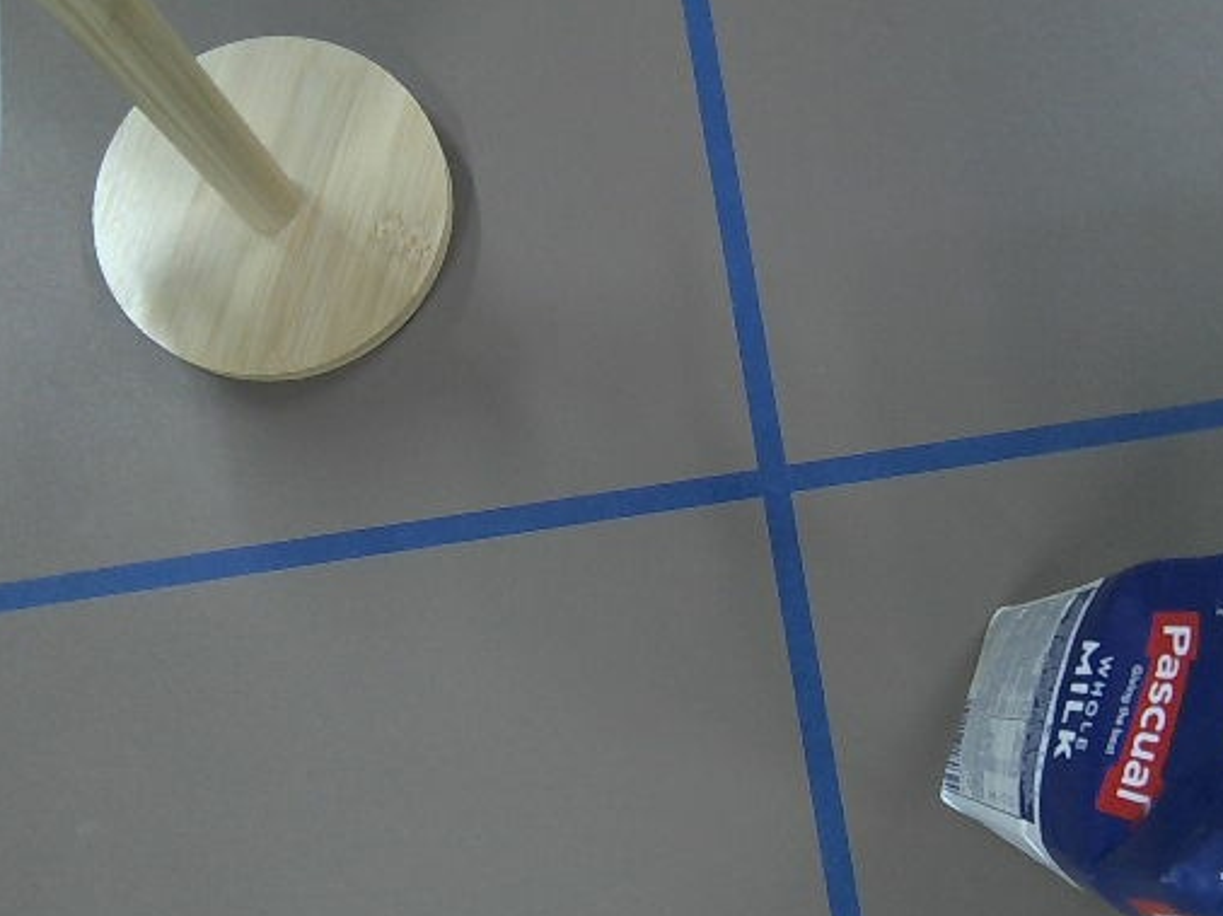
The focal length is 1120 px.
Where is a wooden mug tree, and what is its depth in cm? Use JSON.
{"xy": [274, 201], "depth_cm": 38.5}
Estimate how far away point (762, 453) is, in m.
0.40
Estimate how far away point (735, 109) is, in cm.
41.7
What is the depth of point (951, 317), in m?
0.41
